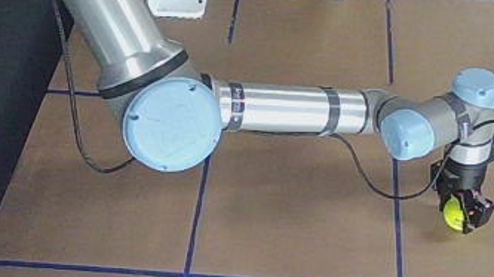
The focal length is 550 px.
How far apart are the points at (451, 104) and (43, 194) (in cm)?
82.0
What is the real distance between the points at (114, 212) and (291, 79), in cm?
49.4
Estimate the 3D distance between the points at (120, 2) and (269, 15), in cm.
82.7
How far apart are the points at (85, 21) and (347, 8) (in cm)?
91.3
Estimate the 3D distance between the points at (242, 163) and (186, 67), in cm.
52.8
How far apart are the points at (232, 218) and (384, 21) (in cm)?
65.6
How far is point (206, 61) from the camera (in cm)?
132.5
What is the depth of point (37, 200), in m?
1.114
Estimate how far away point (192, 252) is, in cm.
105.0
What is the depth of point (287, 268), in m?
1.028
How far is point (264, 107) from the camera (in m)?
0.845
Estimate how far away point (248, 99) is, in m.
0.836
